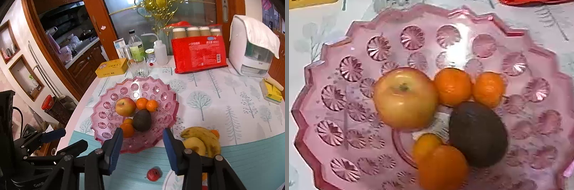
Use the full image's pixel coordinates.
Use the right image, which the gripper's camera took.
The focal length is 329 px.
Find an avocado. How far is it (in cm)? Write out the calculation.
Location: (478, 134)
Opposite edges: (453, 108), (501, 159)
Apparent size = √((501 - 453)² + (159 - 108)²) = 70 px
Real size ≈ 6.8 cm
Distance = focal length · real size / apparent size = 329 · 6.8 / 70 = 32.0 cm
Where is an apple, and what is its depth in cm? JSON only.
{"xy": [405, 98], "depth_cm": 30.9}
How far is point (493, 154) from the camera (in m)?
0.298
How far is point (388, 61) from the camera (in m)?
0.373
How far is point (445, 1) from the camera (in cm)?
49.3
